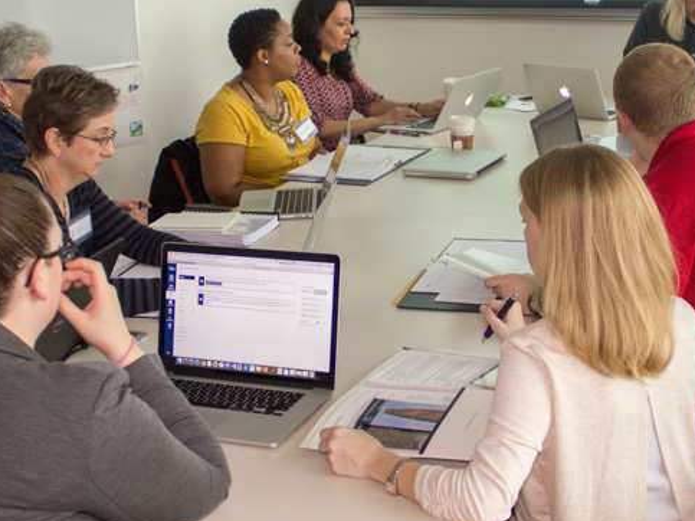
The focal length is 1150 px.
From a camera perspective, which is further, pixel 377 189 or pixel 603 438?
pixel 377 189

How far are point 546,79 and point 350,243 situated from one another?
1.80 metres

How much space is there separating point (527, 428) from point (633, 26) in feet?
13.9

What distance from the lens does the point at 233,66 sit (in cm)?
589

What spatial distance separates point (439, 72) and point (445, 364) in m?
4.39

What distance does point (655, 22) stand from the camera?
15.9ft

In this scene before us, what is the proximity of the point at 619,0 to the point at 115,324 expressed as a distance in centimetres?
454

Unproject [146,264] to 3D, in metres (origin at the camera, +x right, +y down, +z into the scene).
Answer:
(-0.50, 0.01, 2.89)

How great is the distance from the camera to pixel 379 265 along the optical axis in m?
2.87

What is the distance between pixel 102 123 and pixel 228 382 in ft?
2.72

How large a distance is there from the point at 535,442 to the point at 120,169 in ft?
12.8

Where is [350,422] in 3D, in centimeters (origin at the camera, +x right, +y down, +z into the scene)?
(1, 27, 195)

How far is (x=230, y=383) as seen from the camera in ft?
7.02

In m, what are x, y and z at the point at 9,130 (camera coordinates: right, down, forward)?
(-0.92, -0.35, 3.15)

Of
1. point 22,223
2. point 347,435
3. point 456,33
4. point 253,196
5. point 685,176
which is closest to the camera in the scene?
point 22,223

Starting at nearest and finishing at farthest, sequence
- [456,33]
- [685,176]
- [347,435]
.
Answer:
[347,435], [685,176], [456,33]

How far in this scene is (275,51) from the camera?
13.1 feet

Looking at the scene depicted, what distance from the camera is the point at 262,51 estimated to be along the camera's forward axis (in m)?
4.00

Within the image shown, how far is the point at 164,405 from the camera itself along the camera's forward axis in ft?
5.50

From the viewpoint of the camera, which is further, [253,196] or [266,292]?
[253,196]

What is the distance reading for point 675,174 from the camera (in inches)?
92.8

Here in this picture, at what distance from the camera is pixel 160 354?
2.22m

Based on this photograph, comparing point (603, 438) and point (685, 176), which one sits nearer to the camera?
point (603, 438)
